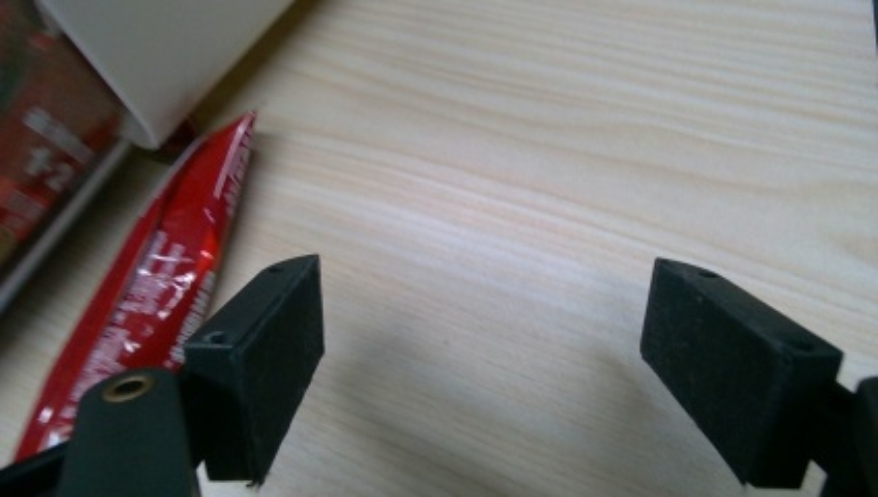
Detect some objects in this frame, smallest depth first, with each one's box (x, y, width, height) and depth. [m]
1. red package: [0, 0, 122, 280]; 0.101 m
2. red snack packet: [17, 112, 238, 348]; 0.108 m
3. white box: [39, 0, 253, 149]; 0.115 m

